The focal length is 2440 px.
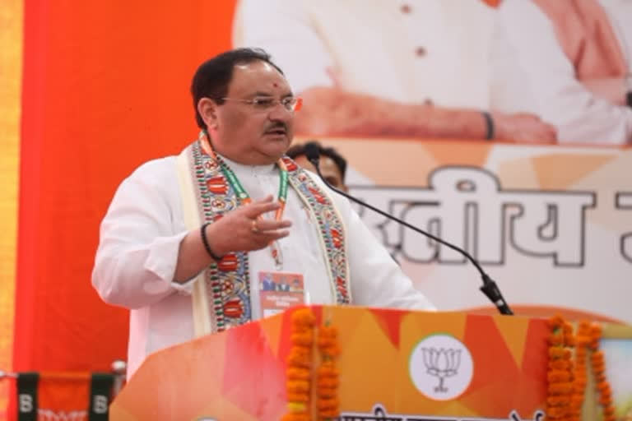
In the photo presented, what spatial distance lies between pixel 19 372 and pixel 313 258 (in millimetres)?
2466

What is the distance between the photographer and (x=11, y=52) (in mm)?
8578

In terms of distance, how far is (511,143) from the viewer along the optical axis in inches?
423

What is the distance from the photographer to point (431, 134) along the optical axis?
34.9 feet

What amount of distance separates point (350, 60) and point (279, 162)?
14.2 ft

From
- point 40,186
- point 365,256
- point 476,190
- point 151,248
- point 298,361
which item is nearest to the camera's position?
point 298,361

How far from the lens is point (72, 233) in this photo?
7.84 m

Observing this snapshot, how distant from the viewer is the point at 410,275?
10.5 meters

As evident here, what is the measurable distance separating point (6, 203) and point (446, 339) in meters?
4.16

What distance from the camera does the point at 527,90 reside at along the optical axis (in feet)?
35.7

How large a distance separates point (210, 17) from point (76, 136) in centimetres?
82

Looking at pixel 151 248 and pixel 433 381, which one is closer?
pixel 433 381

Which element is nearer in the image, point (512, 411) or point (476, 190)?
point (512, 411)

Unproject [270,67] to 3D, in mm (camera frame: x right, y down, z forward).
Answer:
(-115, -360, 6141)

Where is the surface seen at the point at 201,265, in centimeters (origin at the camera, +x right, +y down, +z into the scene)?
(-25, 12, 539)

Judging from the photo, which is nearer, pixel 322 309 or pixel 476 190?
pixel 322 309

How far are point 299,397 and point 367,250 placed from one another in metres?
2.18

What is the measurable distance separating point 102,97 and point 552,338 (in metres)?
3.18

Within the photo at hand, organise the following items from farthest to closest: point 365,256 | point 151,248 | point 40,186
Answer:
point 40,186 → point 365,256 → point 151,248

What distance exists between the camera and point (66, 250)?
787 centimetres

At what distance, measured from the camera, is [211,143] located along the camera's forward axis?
6.23 meters

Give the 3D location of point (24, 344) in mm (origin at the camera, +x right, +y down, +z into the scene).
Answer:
(-977, 448, 8156)

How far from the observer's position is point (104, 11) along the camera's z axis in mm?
7687
